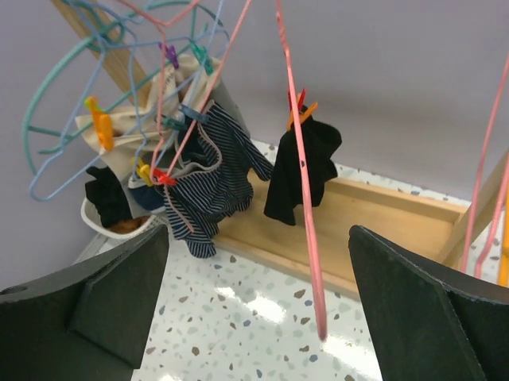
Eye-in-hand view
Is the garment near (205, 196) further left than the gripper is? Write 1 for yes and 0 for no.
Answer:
1
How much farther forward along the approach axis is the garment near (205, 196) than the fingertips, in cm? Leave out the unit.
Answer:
28.4
